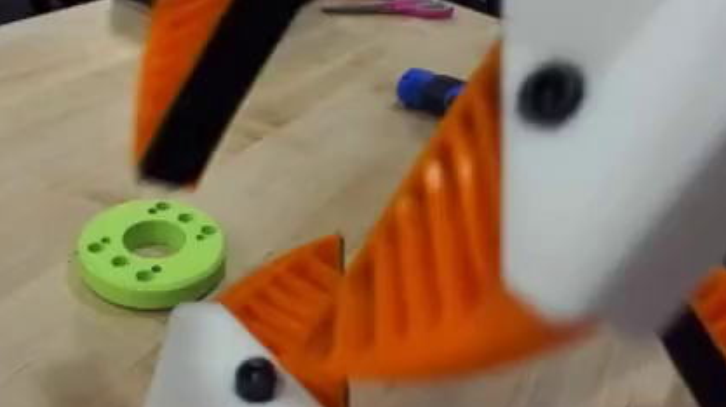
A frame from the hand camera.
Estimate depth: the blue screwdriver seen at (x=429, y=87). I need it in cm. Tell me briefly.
Around 63.6 cm.
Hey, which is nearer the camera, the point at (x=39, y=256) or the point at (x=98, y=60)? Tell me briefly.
It looks like the point at (x=39, y=256) is nearer.
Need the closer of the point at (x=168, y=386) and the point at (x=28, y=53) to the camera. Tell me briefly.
The point at (x=168, y=386) is closer to the camera.
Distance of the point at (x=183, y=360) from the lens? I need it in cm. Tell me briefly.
It's roughly 12.1 cm from the lens.
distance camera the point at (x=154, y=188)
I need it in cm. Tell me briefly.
The camera is 46.5 cm from the point at (x=154, y=188).
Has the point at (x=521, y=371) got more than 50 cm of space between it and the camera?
No
